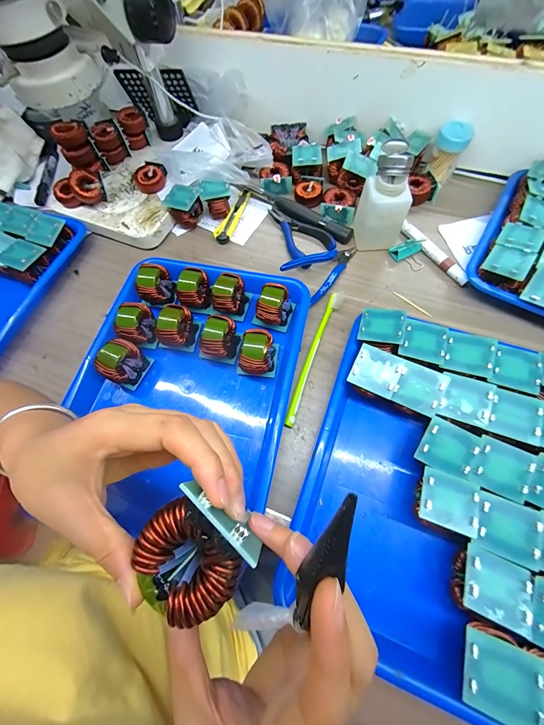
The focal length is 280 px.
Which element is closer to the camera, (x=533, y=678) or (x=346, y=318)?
(x=533, y=678)

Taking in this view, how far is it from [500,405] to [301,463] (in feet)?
0.671

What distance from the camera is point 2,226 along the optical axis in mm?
412

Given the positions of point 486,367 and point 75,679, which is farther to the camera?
point 486,367

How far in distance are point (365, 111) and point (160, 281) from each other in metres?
0.417

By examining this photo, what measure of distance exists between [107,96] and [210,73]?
213 mm

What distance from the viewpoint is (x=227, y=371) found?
352 mm

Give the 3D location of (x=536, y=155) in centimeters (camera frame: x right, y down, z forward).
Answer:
(39.1, -30.5, 41.8)

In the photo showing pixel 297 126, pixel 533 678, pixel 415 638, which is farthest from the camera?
pixel 297 126

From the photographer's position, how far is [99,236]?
1.488 ft

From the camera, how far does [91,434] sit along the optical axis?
0.420ft

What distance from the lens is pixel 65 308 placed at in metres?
0.406

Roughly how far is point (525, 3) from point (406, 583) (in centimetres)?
103.7

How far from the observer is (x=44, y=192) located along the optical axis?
492 millimetres

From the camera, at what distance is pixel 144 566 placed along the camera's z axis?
0.121m

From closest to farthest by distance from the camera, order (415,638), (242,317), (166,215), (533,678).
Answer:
1. (533,678)
2. (415,638)
3. (242,317)
4. (166,215)

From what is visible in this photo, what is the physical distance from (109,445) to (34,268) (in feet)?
1.335

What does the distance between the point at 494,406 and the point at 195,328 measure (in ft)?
1.129

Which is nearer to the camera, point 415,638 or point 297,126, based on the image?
point 415,638

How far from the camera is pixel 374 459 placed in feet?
1.010

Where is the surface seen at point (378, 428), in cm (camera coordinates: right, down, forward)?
(12.0, 7.4, 31.9)

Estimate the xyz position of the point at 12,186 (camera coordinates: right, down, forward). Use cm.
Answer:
(-44.3, -30.1, 48.4)

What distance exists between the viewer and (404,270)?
16.16 inches
